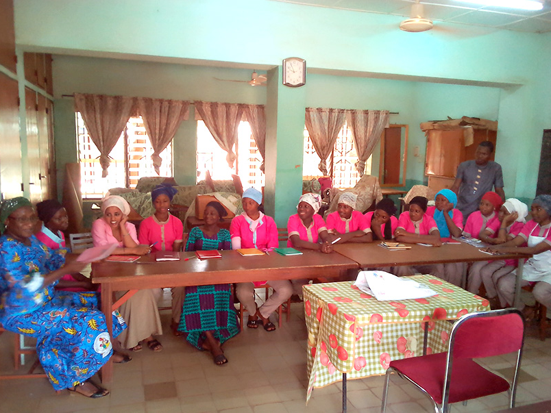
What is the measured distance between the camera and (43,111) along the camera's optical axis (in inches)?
268

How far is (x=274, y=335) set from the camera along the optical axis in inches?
150

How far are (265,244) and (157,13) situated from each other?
2.79m

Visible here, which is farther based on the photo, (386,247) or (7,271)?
(386,247)

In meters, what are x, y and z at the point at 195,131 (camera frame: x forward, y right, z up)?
(8.89, -1.65, 1.55)

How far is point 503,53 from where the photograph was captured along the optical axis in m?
5.95

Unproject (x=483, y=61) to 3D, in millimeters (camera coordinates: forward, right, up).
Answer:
(5910, 2873, 2006)

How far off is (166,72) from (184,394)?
7012 millimetres

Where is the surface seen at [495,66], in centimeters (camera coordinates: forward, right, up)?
(596, 306, 196)

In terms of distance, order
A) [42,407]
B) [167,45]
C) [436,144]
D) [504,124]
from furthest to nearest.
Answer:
[436,144] > [504,124] > [167,45] > [42,407]

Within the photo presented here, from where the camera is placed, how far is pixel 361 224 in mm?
4284

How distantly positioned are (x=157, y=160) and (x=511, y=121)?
20.7 feet

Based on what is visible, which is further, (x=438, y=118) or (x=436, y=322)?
(x=438, y=118)

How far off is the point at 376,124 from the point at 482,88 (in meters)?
2.48

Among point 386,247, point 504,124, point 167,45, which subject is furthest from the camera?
point 504,124

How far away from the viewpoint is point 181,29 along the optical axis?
476cm

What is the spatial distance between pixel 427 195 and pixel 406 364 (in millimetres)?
6408

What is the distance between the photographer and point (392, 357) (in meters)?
2.88

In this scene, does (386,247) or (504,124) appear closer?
(386,247)

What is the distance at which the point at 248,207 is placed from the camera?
388cm

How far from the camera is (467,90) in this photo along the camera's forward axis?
26.8 ft

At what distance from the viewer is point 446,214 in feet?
15.1

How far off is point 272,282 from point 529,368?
6.98 ft
